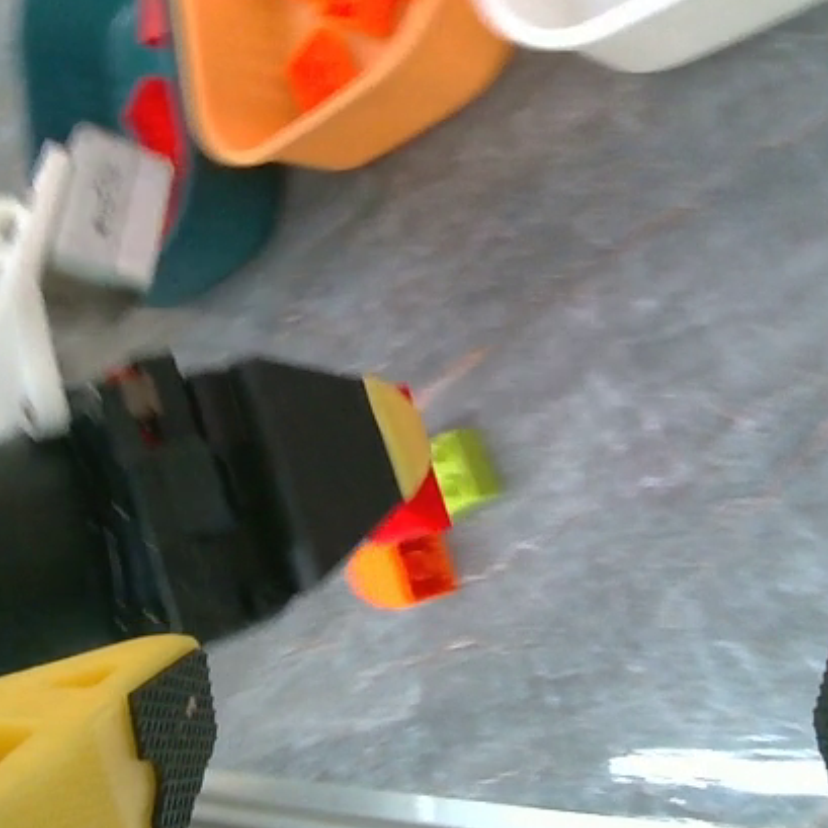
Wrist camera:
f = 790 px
If the orange lego located at <320, 67> drifted to the left in the image and the lime green lego located at <458, 456> didn't move, would the two get closer horizontally?
Answer:
No
If the lime green lego located at <458, 456>'s image x-coordinate (increasing rightward) were mistakenly reported using the orange lego located at <320, 67>'s, would the value be too large or too small?
Answer:
Too small
In a coordinate system for this image where y increases upward, would the lime green lego located at <458, 456> get a lower y value than the orange lego located at <320, 67>?
Answer:
Yes
